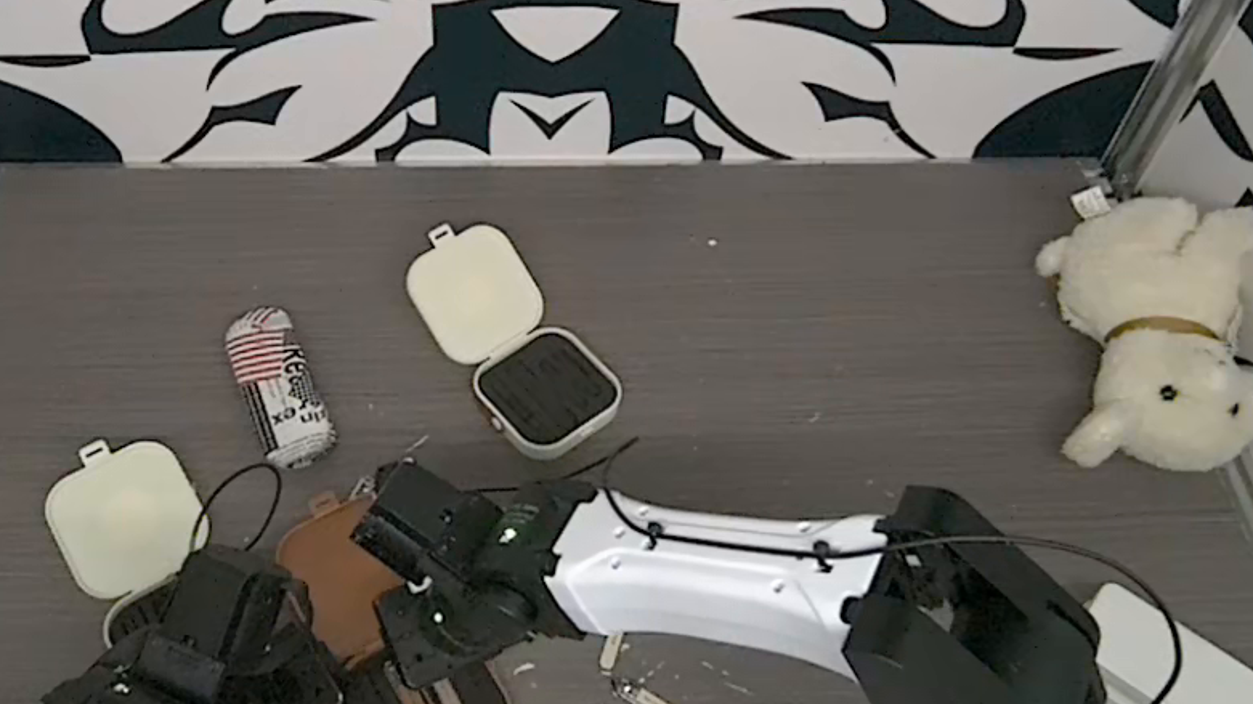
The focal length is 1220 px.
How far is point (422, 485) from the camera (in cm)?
72.1
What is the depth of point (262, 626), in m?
0.711
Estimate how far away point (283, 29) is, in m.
1.148
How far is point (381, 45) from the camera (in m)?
1.153
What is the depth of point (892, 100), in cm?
121.8
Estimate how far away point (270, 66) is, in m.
1.177
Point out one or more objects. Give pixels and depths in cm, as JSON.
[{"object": "white teddy bear plush", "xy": [1159, 283], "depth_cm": 103.0}, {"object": "crushed flag print can", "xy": [296, 419], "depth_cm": 100.0}]
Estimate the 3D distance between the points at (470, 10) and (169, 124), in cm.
33.3
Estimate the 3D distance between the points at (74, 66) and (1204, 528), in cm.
108.1
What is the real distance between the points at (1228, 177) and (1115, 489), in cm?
33.1
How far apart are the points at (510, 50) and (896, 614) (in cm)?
76.6
